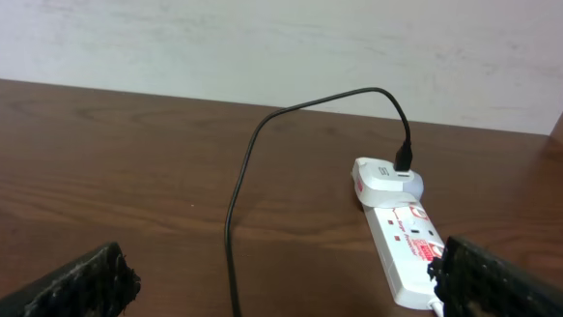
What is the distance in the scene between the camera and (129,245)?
29.3 cm

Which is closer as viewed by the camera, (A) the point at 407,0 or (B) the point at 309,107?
(A) the point at 407,0

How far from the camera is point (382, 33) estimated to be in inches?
21.44

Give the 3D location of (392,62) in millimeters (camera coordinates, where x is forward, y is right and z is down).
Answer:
(570, 202, -175)

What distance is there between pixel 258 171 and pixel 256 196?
5.3 centimetres

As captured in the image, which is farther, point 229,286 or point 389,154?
point 389,154

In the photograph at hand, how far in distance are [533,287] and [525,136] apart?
0.719 meters

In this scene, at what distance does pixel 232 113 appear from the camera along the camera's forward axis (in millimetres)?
565

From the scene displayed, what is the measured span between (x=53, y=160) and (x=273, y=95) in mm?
369

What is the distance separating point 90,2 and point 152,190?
38.1 centimetres

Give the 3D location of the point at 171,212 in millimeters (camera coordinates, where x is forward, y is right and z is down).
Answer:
(339, -120, 58)

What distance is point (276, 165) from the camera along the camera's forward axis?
43.9 cm

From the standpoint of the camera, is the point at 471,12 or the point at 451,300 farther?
the point at 471,12

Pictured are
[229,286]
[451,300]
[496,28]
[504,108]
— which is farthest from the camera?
[504,108]

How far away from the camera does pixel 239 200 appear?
36.8 centimetres

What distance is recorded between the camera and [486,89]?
59.6cm

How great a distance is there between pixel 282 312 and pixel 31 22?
0.636 m

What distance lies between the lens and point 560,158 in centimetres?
56.4

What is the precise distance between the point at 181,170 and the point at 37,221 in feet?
0.517

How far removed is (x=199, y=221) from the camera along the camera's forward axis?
0.330 metres

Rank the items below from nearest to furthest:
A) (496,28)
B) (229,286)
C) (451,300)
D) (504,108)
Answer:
(451,300) < (229,286) < (496,28) < (504,108)

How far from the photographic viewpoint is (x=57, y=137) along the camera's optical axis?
0.441 metres

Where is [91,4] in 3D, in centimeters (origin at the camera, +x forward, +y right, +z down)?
(52.0, -32.4, -26.3)
